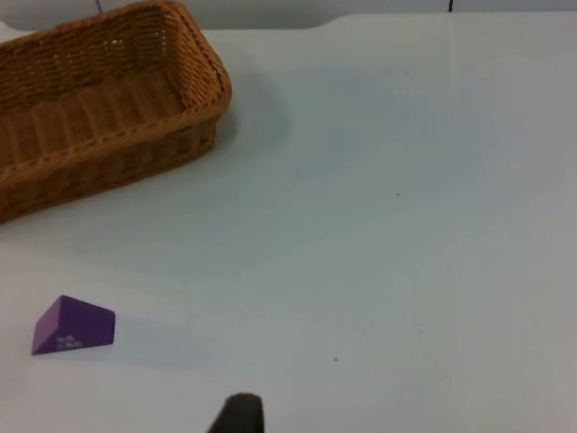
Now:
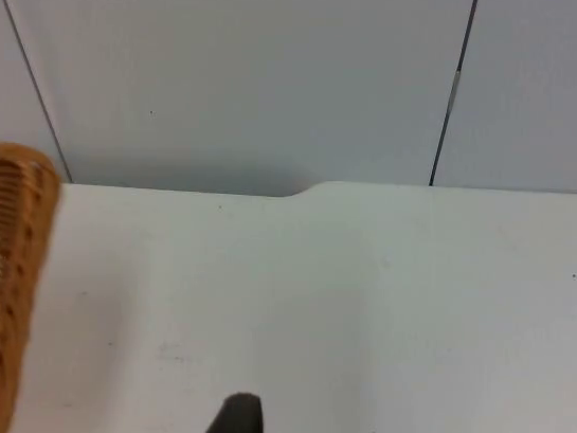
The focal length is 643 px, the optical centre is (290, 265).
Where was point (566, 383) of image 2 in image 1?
out of view
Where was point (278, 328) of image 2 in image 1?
[306, 124]
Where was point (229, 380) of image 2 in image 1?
[260, 162]
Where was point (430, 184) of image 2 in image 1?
[449, 11]
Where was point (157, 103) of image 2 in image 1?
out of view
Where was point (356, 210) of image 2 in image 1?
[378, 35]
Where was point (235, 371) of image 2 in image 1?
[266, 155]
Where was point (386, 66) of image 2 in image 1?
out of view
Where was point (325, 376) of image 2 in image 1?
[351, 155]
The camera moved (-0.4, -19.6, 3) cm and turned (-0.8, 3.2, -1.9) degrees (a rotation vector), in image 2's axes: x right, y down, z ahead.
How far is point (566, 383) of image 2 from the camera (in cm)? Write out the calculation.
Match in image 1: out of view, so can't triangulate
Depth ≈ 53.6 cm
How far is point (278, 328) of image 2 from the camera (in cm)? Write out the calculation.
Match in image 1: (306, 124)
Lens distortion: small
Corrected for the turn = (306, 124) rotated by (0.8, -3.2, 1.9) degrees = (275, 115)
Disparity in y = 115 − 328 = -213 px
Pixels from centre = 115 − 265 = -150 px
Depth = (focal length × move down − pixels from centre × move ahead) ÷ disparity = (643 × (-19.6) − (-150) × 3) ÷ (-213) = (-12602.8 − (-450)) ÷ (-213) = -12152.8 ÷ (-213) = 57.1 cm
